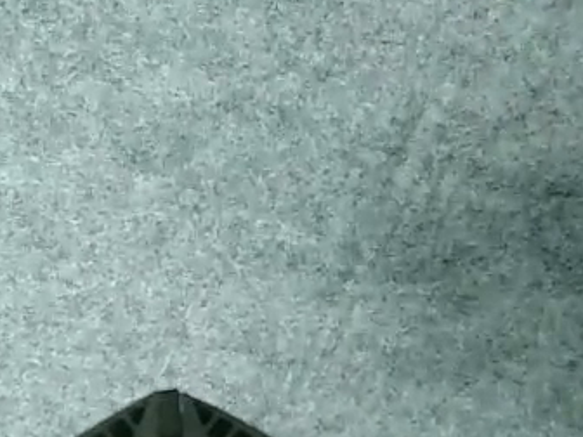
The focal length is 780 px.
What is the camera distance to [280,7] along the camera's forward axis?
218mm

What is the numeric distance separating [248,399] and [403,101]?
9.3 cm

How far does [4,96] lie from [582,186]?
6.30 inches

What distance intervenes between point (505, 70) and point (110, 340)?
131 mm

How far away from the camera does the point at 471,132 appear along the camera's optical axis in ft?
0.71

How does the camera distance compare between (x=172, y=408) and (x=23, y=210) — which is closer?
(x=172, y=408)

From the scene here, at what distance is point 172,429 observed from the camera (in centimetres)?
11.9

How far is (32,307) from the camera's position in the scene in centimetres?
21.9

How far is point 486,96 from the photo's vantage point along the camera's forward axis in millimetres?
218

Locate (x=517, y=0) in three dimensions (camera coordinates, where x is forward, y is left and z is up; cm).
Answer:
(21.7, -5.9, 5.7)

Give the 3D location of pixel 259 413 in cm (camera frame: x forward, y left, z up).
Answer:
(21.8, 0.9, -5.5)

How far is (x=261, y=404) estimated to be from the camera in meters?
0.22

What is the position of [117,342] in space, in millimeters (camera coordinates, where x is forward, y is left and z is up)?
(219, 50, -35)

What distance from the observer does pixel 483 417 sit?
8.57 inches

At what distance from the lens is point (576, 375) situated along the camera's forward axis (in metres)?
0.22

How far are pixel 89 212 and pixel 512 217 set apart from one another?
11.6 centimetres

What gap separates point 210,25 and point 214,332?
8.5 cm

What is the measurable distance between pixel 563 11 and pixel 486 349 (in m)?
0.09

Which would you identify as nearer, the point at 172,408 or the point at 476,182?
the point at 172,408

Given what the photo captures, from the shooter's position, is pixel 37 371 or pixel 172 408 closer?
pixel 172 408

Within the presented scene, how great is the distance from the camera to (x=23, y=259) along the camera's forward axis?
8.61 inches
